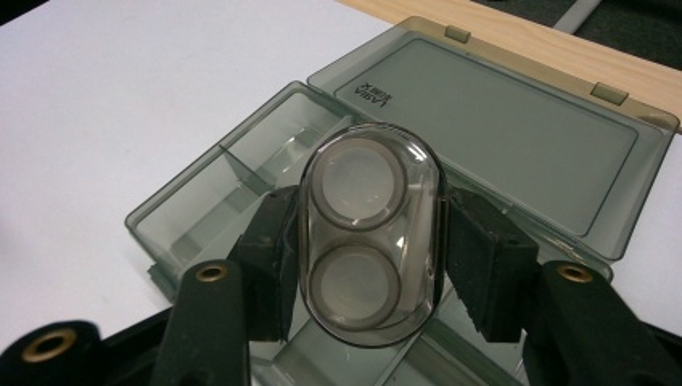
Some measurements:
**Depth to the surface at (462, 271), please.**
8.3 centimeters

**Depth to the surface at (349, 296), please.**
8.3 centimeters

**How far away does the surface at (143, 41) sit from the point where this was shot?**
32.6 centimeters

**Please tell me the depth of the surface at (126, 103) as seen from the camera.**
28.5 centimeters

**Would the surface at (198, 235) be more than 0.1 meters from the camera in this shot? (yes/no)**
yes

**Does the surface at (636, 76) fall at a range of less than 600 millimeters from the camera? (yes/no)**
yes

